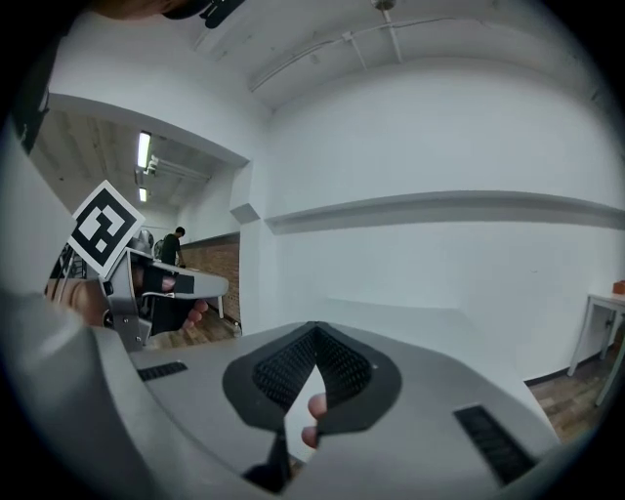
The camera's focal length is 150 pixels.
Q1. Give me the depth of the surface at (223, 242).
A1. Approximately 2.38 meters

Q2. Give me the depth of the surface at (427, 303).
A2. Approximately 0.84 meters

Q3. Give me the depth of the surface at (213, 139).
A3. Approximately 1.06 meters

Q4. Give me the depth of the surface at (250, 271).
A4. Approximately 1.53 meters

